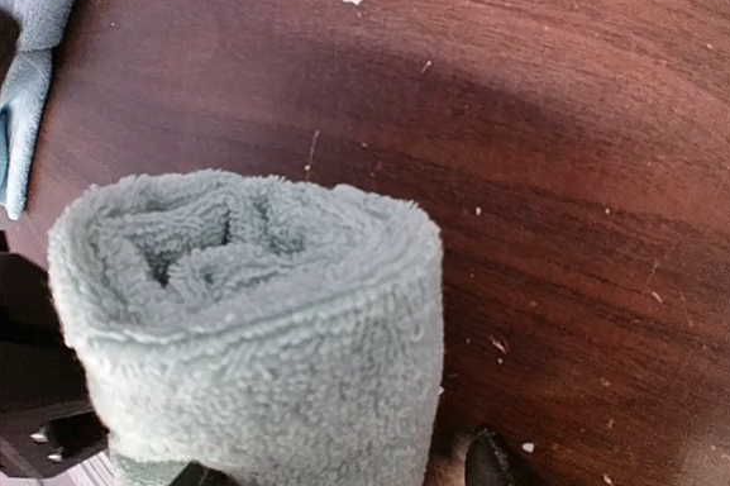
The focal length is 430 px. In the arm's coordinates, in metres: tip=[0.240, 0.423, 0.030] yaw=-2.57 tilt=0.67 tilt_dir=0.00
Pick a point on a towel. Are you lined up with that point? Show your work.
Towel: pixel (251, 320)
Where the gripper would land if lowered straight down: (356, 450)
Gap right in the image: about 0.007 m (measured in the arm's xy plane; from this camera angle, the point appears left of the landing spot)
Gap up in the image: about 0.044 m
Image right, in the arm's axes = (cos(yaw), sin(yaw)) = (cos(-2.57), sin(-2.57)) = (-0.841, -0.541)
Image up, in the arm's axes = (-sin(yaw), cos(yaw)) = (0.541, -0.841)
Move = gap right * image right + gap up * image up = 0.007 * (-0.841, -0.541) + 0.044 * (0.541, -0.841) = (0.018, -0.041) m
Target = tip + move = (0.240, 0.423) + (0.018, -0.041) = (0.258, 0.382) m
Length of the move = sqrt(0.018^2 + (-0.041)^2) = 0.045 m
Lined up (within 0.02 m)? 0.045 >= 0.02, so no
